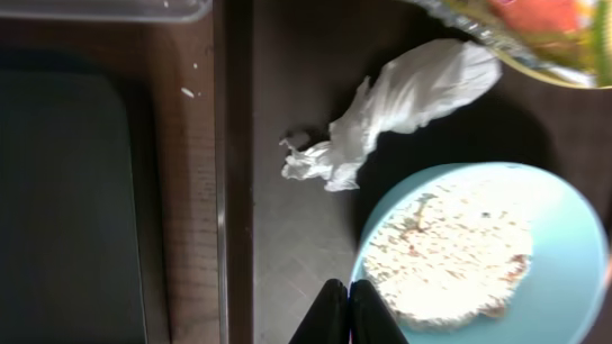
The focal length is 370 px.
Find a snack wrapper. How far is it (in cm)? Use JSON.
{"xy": [530, 9], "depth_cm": 16.2}
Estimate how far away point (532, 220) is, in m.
0.193
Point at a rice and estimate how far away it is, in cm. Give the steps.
Pixel: (448, 256)
Endpoints: (367, 275), (530, 231)
Apparent span = sqrt((530 - 367)^2 + (275 - 231)^2) = 169 px
True span ≈ 9.1 cm
Distance = focal length * true span / apparent span = 370 * 9.1 / 169 = 19.9 cm
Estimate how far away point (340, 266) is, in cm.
20.6
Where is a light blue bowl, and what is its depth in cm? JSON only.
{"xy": [523, 342], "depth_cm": 18.6}
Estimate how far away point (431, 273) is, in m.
0.195
